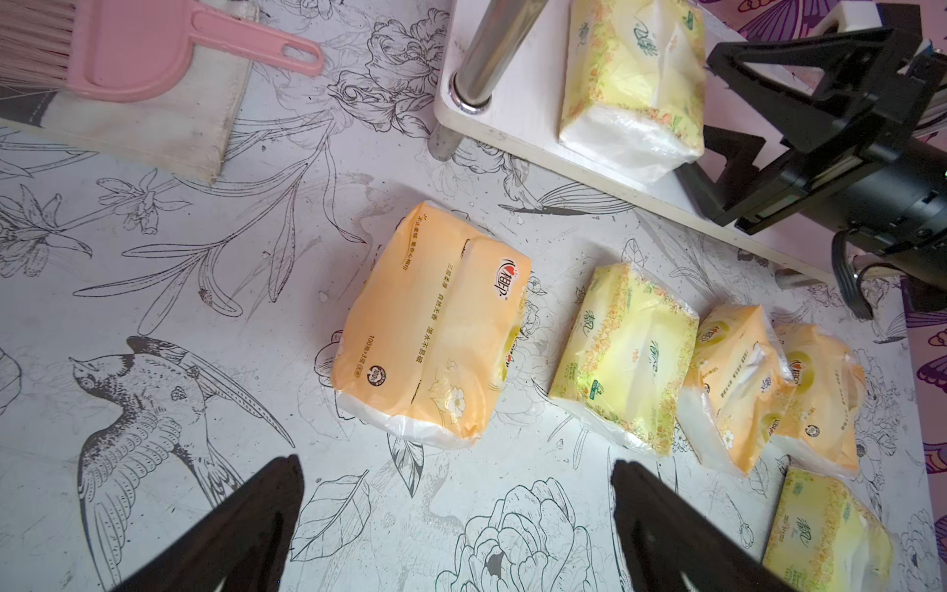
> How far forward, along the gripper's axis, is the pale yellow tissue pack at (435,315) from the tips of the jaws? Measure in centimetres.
11.5 centimetres
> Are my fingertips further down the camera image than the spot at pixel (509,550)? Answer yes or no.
no
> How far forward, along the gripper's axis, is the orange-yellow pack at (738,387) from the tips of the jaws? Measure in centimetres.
17.3 centimetres
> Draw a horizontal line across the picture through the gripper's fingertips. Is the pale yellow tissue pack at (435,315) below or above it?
above
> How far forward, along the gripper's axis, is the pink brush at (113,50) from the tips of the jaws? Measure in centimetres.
17.6 centimetres
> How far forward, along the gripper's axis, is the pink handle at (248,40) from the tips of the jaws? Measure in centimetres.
21.6 centimetres
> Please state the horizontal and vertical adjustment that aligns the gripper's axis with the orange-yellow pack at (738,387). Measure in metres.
0.258 metres to the right; 0.125 metres down
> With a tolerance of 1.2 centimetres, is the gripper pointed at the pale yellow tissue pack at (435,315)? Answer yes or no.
no
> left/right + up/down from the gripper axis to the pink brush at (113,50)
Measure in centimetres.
20.7 centimetres to the left; 11.9 centimetres up
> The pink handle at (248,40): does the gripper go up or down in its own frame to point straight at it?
up
